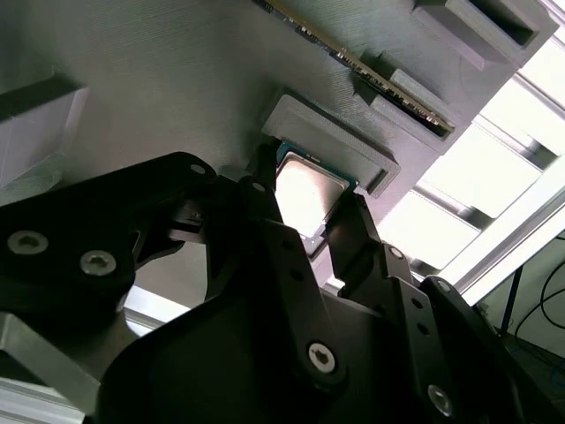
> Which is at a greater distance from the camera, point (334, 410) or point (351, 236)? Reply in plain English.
Comparing point (351, 236) and point (334, 410), the more distant object is point (351, 236).
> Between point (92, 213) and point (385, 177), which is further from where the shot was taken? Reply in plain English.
Between point (385, 177) and point (92, 213), the one lying at greater depth is point (385, 177).
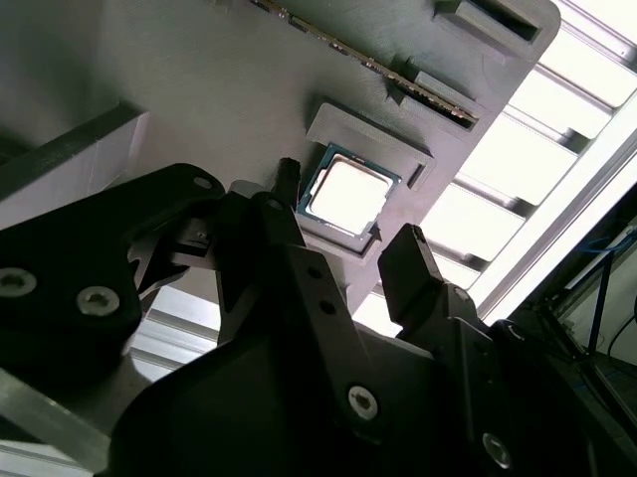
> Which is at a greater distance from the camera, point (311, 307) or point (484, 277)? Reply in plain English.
Comparing point (484, 277) and point (311, 307), the more distant object is point (484, 277).
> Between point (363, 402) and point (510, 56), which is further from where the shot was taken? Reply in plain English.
Between point (510, 56) and point (363, 402), the one lying at greater depth is point (510, 56).
